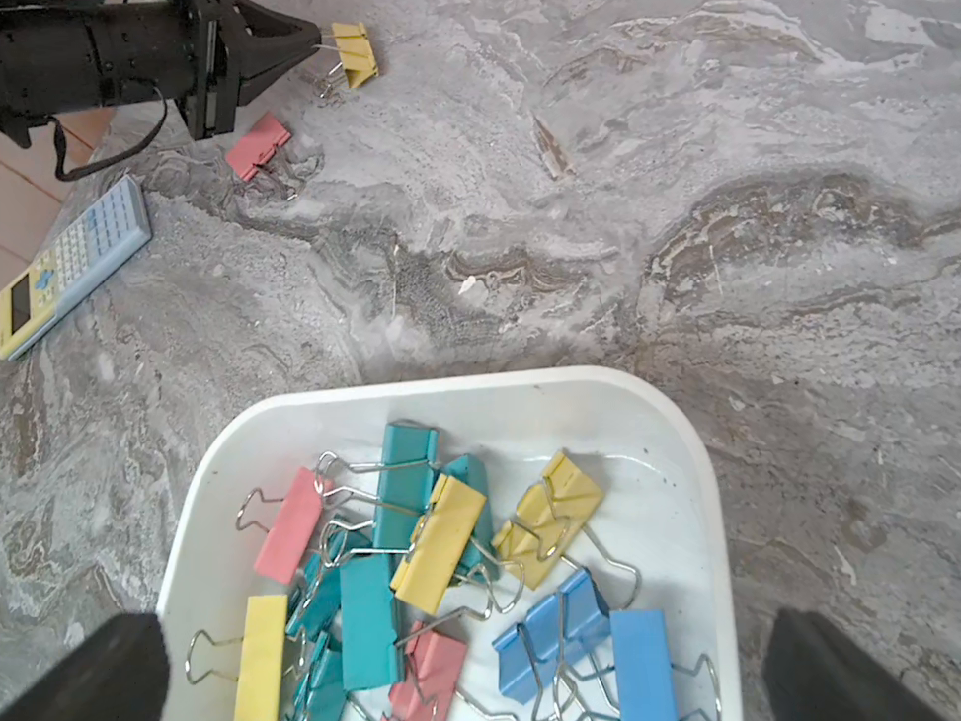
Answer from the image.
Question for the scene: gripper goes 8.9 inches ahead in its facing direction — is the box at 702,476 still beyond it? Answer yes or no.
No.
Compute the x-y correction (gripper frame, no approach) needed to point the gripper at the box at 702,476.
To line the gripper up with the box at 702,476 in its own frame, it should move 3.1 inches to the right and 2.8 inches down.
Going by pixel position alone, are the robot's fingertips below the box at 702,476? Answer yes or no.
Yes.
